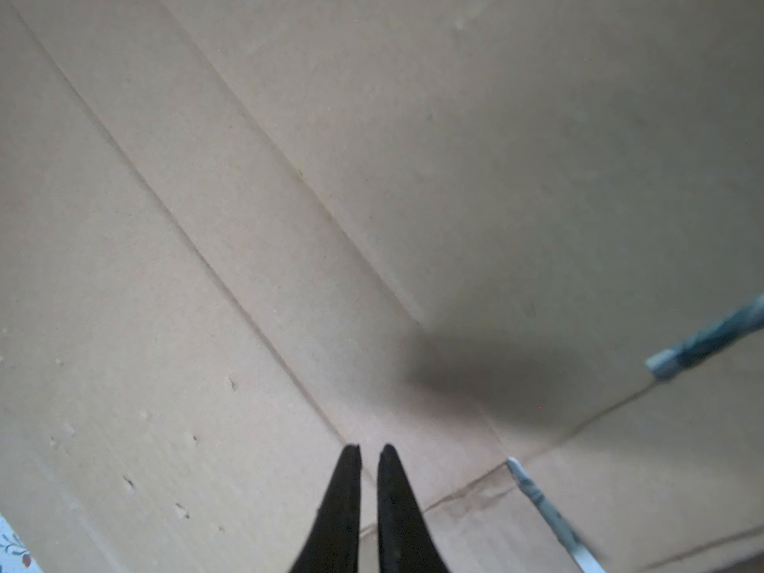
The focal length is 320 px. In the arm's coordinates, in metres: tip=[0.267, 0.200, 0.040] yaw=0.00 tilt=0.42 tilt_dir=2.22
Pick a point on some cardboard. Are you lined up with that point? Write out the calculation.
Cardboard: pixel (176, 297)
Spot straight below the gripper: (386, 407)
Offset right in the picture ≈ -0.093 m
Offset up in the picture ≈ 0.037 m
Picture right, in the arm's axes = (cos(yaw), sin(yaw)) = (cos(0.00), sin(0.00)) = (1.000, 0.000)
Picture up, in the arm's axes = (-sin(yaw), cos(yaw)) = (0.000, 1.000)
Move = offset right × picture right + offset up × picture up = -0.093 × (1.000, 0.000) + 0.037 × (0.000, 1.000) = (-0.093, 0.037) m
Target = tip + move = (0.267, 0.200) + (-0.093, 0.037) = (0.174, 0.237) m
Length of the move = √((-0.093)² + 0.037²) = 0.100 m
Lined up (within 0.02 m)? 0.100 ≥ 0.02, so no
